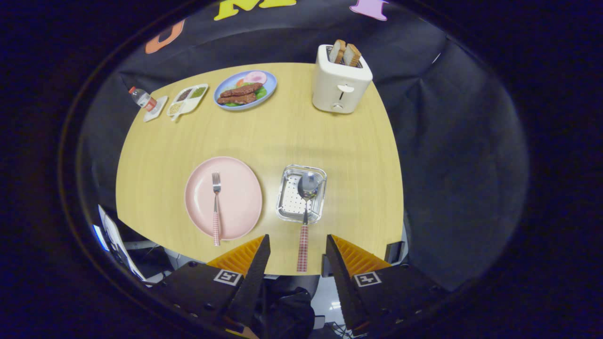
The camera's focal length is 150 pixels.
Input: What's the camera's distance to the pink plate (m)? Digits only.
Output: 0.304
Input: Distance, the fork at [216, 207] to the point at [215, 85] (m)? Digits only.
Output: 0.463
Input: I want to know how far the point at [195, 238] is from the camera. (Unit: m) Digits only.
Output: 0.272
